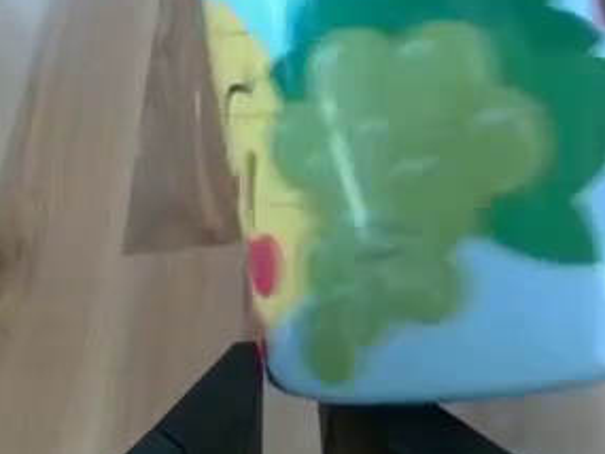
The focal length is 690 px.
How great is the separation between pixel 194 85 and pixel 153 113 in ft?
0.049

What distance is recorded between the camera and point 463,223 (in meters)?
0.074

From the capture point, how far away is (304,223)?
7.7cm

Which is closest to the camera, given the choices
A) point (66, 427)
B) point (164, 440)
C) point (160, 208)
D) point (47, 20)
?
point (164, 440)

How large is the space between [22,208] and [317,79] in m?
0.143

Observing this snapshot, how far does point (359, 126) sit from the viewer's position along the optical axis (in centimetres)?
7.4

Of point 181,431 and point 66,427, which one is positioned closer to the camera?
point 181,431

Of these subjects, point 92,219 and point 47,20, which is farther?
point 47,20

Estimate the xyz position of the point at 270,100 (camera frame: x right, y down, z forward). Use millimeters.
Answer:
(-4, -14, 78)

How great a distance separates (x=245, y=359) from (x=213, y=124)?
112 mm

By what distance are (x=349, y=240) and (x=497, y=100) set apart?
21 mm

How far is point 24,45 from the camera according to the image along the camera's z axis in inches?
9.30

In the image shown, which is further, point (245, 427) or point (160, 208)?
point (160, 208)

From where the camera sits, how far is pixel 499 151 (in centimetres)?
7.4

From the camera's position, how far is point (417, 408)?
0.080 meters

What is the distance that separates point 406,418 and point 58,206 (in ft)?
0.462

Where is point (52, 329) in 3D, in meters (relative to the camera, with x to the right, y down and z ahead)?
(-0.063, 0.026, 0.165)

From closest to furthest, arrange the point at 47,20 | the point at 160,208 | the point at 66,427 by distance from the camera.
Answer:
the point at 66,427 < the point at 160,208 < the point at 47,20

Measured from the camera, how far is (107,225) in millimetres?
181

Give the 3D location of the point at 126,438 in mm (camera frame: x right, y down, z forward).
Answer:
(-39, 47, 145)

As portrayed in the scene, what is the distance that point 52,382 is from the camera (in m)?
0.156

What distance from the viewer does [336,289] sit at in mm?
75
